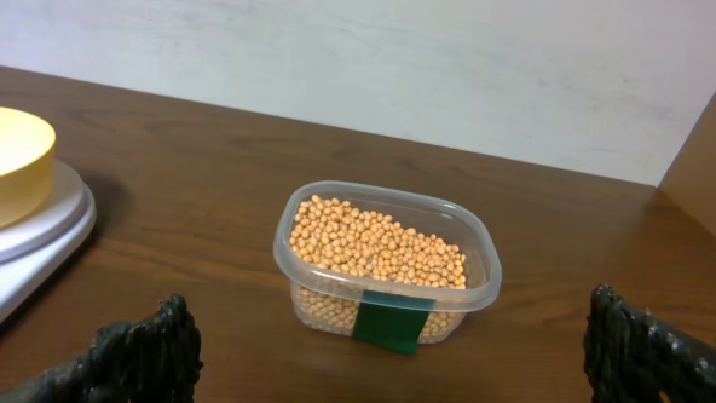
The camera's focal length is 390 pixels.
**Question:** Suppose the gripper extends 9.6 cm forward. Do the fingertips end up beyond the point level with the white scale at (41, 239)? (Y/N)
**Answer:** N.

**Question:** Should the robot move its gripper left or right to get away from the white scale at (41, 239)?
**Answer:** Right.

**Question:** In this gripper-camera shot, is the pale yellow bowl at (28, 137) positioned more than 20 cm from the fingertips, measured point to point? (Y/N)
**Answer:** Y.

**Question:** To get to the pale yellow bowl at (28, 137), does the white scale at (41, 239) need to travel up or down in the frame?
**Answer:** Up.

